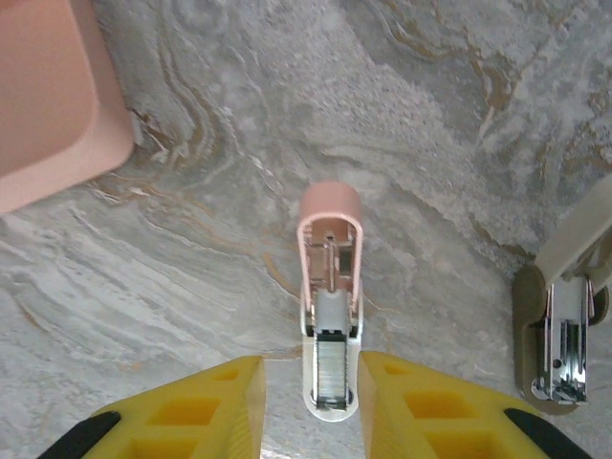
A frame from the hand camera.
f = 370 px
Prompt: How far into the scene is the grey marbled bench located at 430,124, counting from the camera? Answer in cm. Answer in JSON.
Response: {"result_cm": 19.2}

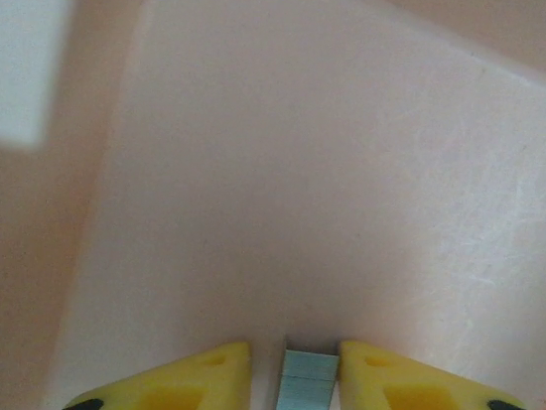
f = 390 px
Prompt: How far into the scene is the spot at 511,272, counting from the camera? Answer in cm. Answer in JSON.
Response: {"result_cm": 8.3}

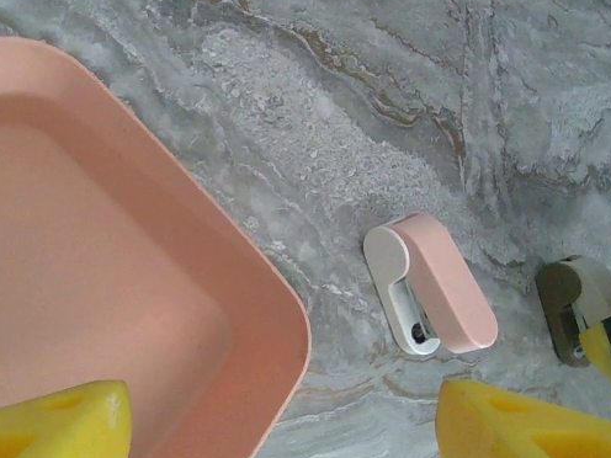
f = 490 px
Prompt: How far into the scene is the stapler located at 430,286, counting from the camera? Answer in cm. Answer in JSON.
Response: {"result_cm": 21.1}

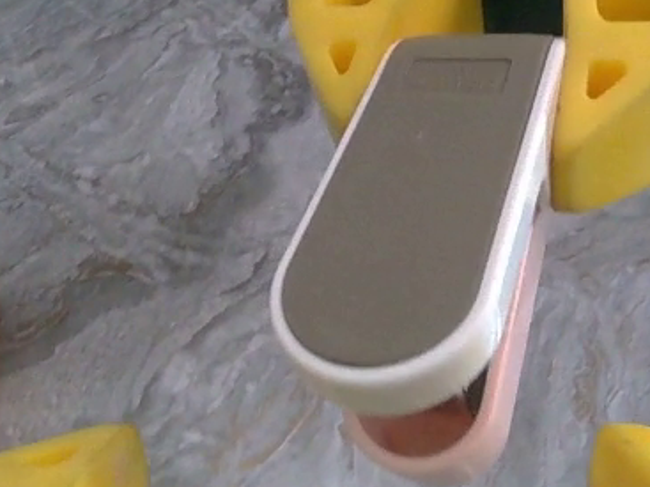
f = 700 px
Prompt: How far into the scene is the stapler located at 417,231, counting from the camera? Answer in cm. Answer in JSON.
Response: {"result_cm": 8.1}

